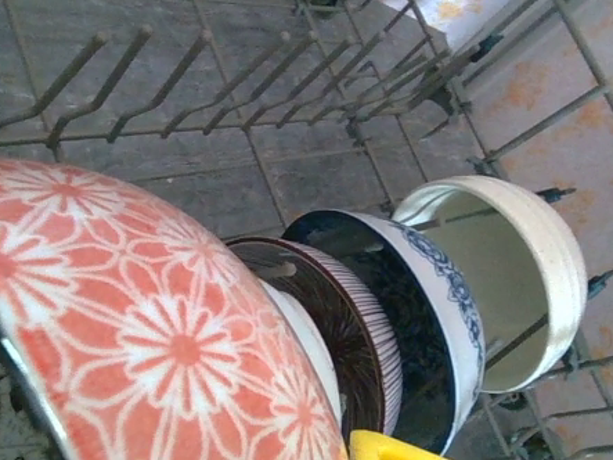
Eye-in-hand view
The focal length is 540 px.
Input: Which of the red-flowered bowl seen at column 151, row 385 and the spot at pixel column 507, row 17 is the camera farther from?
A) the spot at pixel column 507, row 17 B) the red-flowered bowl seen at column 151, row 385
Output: A) the spot at pixel column 507, row 17
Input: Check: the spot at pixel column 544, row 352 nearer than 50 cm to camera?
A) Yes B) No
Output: A) Yes
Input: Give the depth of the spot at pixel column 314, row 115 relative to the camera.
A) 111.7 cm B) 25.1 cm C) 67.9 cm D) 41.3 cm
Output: D) 41.3 cm
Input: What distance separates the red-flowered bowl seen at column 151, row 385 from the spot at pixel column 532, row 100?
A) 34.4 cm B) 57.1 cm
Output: B) 57.1 cm
